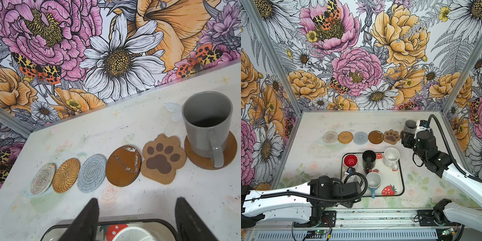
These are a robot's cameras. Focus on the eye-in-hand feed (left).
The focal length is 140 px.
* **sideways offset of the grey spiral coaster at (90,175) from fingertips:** left: 135 mm
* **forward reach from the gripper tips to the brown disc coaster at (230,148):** 187 mm
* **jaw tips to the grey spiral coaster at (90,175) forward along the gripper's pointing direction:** 252 mm
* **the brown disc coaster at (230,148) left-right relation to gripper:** right
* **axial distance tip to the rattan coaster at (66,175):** 287 mm
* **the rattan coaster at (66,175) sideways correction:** left: 229 mm
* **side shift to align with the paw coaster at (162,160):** right: 68 mm
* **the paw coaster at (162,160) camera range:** 357 mm
